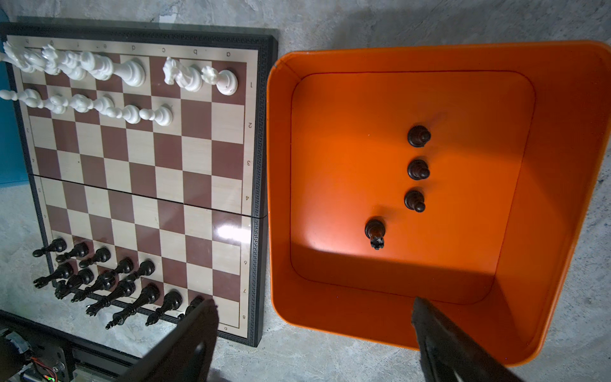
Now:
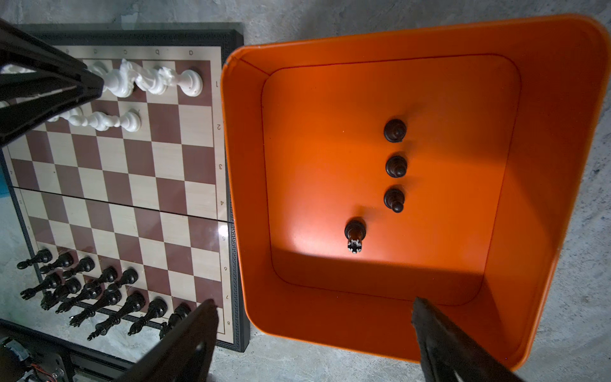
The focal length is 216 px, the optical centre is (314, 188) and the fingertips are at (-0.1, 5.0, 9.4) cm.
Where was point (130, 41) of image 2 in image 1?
[170, 40]
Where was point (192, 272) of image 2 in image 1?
[210, 265]
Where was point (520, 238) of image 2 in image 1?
[533, 240]
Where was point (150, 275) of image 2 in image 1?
[167, 267]
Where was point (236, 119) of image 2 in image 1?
[275, 119]
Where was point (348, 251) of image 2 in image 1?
[367, 248]
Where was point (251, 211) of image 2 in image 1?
[279, 207]
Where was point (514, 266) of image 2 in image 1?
[526, 265]
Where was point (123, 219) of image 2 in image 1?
[145, 210]
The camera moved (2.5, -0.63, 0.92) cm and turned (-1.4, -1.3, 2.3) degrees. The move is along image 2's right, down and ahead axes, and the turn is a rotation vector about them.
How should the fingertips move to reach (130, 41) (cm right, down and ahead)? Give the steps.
Match in image 1: (170, 40)
Lens distortion: small
Without the rotation = (170, 40) rotated by (1.4, 1.3, -2.3) degrees = (169, 40)
Shift in x = 169 - 130 = 39 px
Pixels from centre = 169 - 314 = -145 px
Depth = (focal length * move right - pixels from centre * move ahead) / shift = (216 * 2.5 - (-145) * 0.92) / 39 = (540 - (-133.4)) / 39 = 673.4 / 39 = 17.3 cm
Right of the camera ≈ -14.8 cm
Down from the camera ≈ -11.1 cm
Offset = (right, down, depth) - fingertips = (-14.8, -11.1, 17.3) - (-0.1, 5.0, 9.4) = (-14.7, -16.1, 7.9) cm
If I closed now, would that point be between the fingertips? no
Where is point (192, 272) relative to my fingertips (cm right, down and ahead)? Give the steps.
Match in image 1: (210, 265)
Lens distortion: small
Without the rotation = (210, 265) rotated by (1.4, 1.3, -2.3) degrees = (220, 262)
Shift in x = 220 - 192 = 28 px
Pixels from centre = 220 - 314 = -94 px
Depth = (focal length * move right - pixels from centre * move ahead) / shift = (216 * 2.5 - (-94) * 0.92) / 28 = (540 - (-86.48)) / 28 = 626.48 / 28 = 22.4 cm
Right of the camera ≈ -12.8 cm
Down from the camera ≈ 8.2 cm
Offset = (right, down, depth) - fingertips = (-12.8, 8.2, 22.4) - (-0.1, 5.0, 9.4) = (-12.7, 3.2, 13.0) cm
If I closed now, would that point be between the fingertips? no
